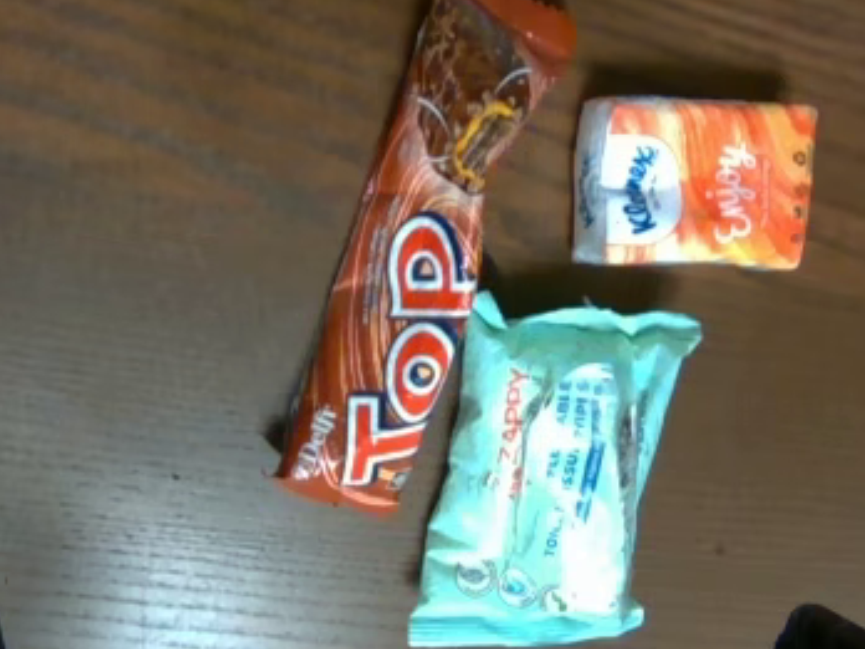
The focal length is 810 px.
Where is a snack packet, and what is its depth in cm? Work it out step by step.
Pixel: (694, 167)
Opposite edges: (574, 178), (807, 187)
Apparent size = √((807 − 574)² + (187 − 178)²) = 233 px
Physical size ≈ 7.4 cm
Depth = focal length × physical size ÷ apparent size = 810 × 7.4 ÷ 233 = 25.7 cm
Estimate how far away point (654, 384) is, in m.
0.265
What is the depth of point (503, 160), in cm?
26.7
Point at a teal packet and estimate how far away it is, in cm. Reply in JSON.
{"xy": [567, 371], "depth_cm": 25.5}
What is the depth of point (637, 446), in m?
0.266
